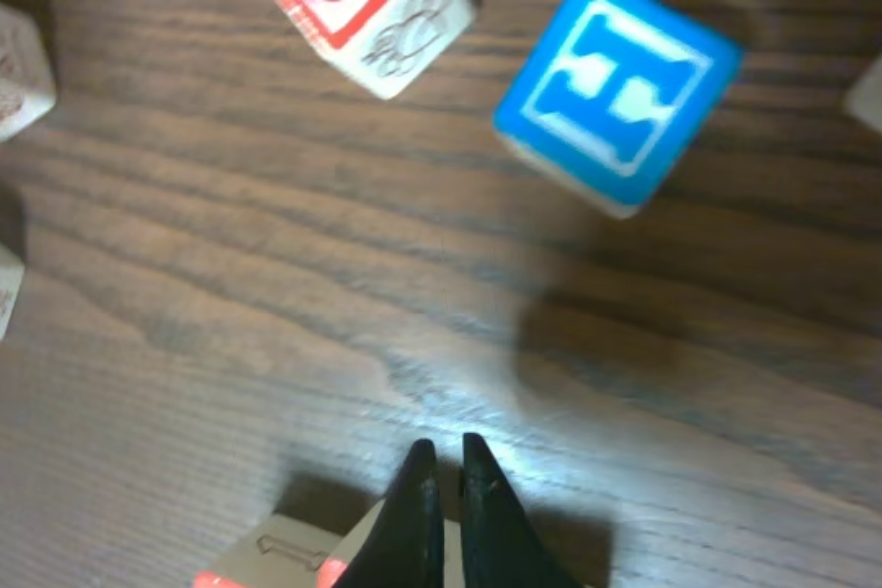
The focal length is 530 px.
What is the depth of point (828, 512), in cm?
10.9
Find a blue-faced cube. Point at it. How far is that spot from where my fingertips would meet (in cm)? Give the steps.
Where the fingertips would meet: pixel (433, 486), depth: about 9.5 cm
Blue-faced cube: pixel (626, 75), depth: about 8.8 cm
Forward = object depth - fingertip depth = 8.8 - 9.5 = -0.7 cm
Right of the fingertips: about 3.2 cm
Down from the fingertips: about -7.1 cm
Total distance = sqrt(forward^2 + right^2 + down^2) = sqrt((-0.7)^2 + 3.2^2 + (-7.1)^2) = 7.8 cm
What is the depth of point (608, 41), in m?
0.09
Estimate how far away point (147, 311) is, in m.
0.16
